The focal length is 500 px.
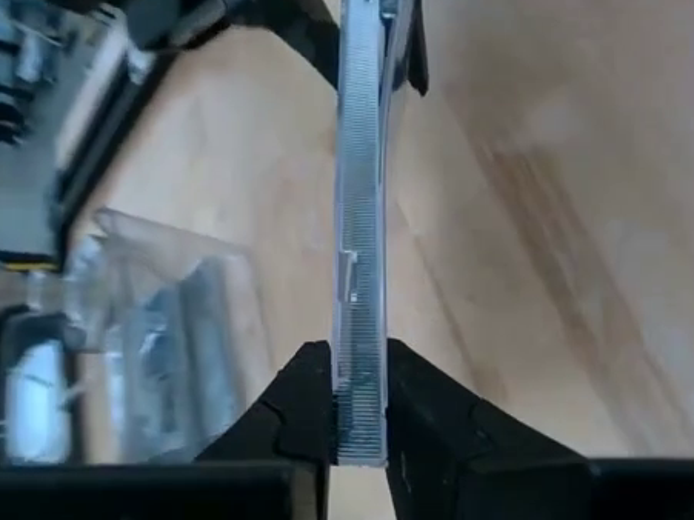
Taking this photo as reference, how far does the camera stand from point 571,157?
0.210 m

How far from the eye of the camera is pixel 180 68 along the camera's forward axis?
466 millimetres

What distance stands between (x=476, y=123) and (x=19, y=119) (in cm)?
300.6

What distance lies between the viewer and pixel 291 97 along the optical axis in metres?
0.342

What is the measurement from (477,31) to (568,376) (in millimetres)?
163

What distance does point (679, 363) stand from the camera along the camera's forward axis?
17.8cm

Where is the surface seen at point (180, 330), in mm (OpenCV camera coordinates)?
(-132, 56, 385)

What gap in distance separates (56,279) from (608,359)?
1.519ft

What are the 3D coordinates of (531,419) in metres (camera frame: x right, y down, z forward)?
(0.074, 0.065, 0.209)

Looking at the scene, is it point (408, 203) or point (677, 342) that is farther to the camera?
point (408, 203)

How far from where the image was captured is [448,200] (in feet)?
0.811

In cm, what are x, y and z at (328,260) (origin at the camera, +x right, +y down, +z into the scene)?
(-1.2, 0.0, 30.2)

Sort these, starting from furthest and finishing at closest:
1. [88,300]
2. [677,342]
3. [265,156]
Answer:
[88,300], [265,156], [677,342]

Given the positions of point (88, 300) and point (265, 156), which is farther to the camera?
point (88, 300)

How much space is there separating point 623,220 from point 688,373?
0.057m

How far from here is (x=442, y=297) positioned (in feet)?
0.801

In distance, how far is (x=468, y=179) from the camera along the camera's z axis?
0.241 m

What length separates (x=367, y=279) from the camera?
0.091 metres

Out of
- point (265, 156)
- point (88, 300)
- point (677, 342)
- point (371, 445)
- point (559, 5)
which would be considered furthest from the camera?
point (88, 300)

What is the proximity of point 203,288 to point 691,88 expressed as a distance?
311 mm

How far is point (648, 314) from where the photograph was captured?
18.5 cm

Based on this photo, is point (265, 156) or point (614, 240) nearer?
point (614, 240)

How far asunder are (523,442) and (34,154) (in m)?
3.131
